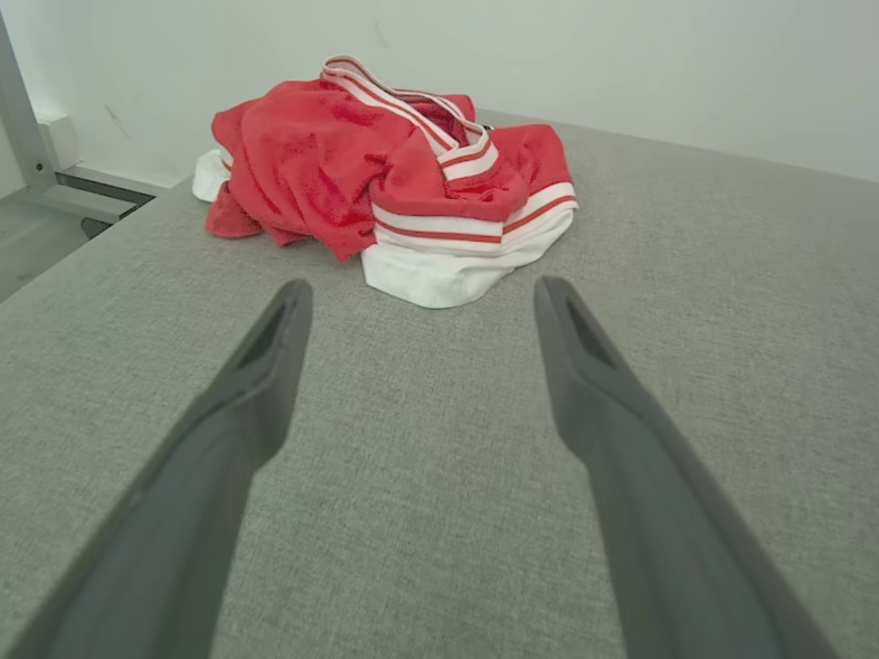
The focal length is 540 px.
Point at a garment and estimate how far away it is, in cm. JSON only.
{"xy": [359, 165], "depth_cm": 28.5}
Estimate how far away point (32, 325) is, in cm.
26.8
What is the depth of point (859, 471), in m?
0.208
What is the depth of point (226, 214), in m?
0.311
